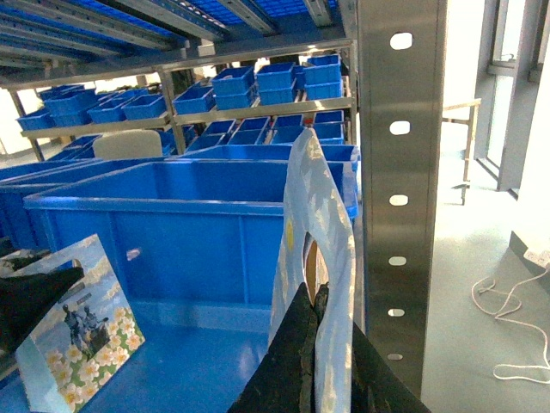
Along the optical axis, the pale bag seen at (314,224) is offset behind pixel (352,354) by 2.5 centimeters.
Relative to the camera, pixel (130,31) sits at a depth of 80.2 centimeters.
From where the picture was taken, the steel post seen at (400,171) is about 25.4 centimeters away.
